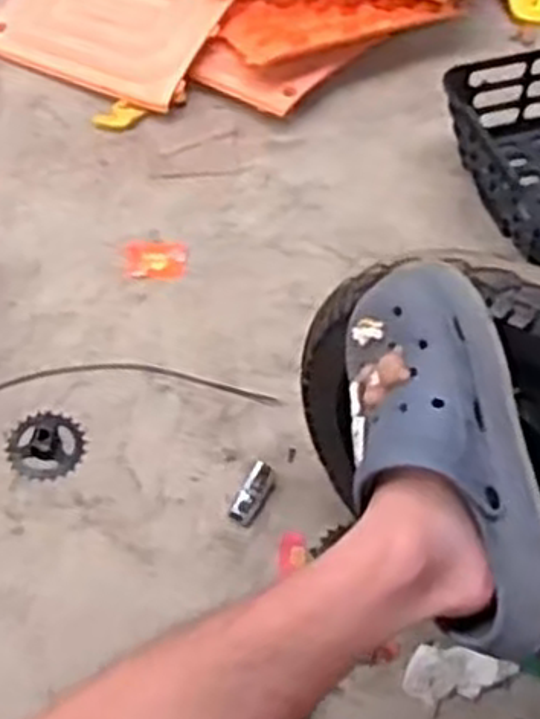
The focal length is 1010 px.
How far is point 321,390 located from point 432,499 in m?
0.25

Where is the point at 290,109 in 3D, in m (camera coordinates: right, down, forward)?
(0.025, -0.340, 1.413)

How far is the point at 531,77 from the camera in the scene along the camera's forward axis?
4.550 feet

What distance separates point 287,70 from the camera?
139.0 cm

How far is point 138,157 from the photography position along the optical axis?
1.37 meters

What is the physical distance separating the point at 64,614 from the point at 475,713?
15.62 inches

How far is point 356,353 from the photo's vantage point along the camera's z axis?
759 millimetres

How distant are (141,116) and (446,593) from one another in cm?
91.5

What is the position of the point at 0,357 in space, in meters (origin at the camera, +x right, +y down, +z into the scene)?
(-0.314, -0.002, 1.156)

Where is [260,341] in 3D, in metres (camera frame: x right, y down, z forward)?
(-0.014, -0.021, 1.221)

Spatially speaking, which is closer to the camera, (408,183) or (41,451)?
(41,451)

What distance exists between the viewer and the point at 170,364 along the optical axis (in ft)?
3.82

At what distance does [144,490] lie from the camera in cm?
106.6

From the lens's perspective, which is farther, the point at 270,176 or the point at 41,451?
the point at 270,176

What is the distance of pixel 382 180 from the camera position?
4.507ft

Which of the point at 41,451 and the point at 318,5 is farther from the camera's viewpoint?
the point at 318,5

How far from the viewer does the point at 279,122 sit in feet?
4.69

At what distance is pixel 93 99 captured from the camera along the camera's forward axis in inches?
56.56

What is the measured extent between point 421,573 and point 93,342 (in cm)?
61.3

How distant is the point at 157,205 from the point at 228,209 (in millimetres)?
92

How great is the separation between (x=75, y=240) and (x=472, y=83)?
55.2cm
